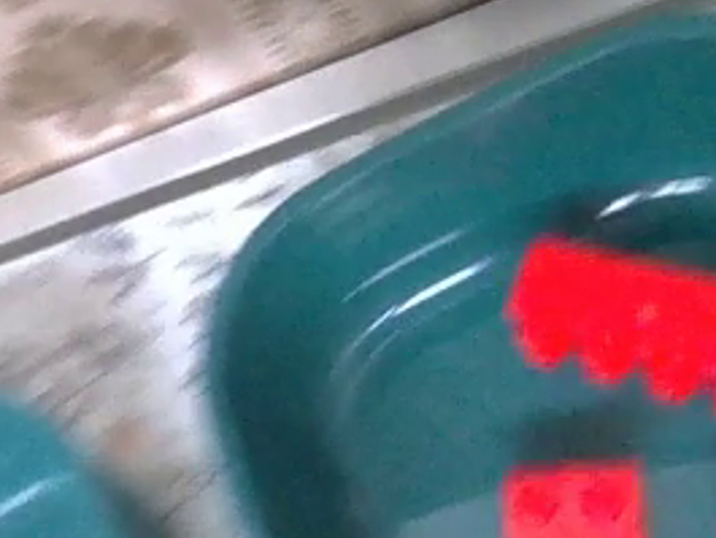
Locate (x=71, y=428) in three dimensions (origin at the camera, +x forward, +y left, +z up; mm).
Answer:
(339, 95, -53)

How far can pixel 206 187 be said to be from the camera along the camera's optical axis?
0.365 meters

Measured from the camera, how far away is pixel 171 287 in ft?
1.131

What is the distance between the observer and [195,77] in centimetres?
36.7

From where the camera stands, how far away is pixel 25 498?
1.065ft

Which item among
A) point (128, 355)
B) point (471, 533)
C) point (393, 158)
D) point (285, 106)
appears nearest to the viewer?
point (393, 158)

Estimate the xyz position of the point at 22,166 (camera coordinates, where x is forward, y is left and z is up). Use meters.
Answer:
(0.392, 0.127, 0.040)

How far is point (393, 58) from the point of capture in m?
0.366

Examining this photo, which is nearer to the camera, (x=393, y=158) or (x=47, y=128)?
(x=393, y=158)

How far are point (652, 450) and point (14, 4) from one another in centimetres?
22.0

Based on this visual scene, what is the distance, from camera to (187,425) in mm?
327

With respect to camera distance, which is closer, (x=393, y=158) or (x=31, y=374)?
(x=393, y=158)

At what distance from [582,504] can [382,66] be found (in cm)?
16.6

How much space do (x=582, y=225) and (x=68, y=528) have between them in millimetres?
178

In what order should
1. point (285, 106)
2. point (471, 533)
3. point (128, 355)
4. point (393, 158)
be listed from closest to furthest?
point (393, 158) → point (471, 533) → point (128, 355) → point (285, 106)

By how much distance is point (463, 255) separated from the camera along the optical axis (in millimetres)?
303

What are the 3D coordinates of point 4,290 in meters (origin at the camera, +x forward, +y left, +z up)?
(0.365, 0.126, -0.007)

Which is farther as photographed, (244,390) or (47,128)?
(47,128)

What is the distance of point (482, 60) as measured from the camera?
35.3cm

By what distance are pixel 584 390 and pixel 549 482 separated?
3.3cm

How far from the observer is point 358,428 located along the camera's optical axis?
1.003 ft

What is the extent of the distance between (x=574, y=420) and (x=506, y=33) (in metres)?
0.131
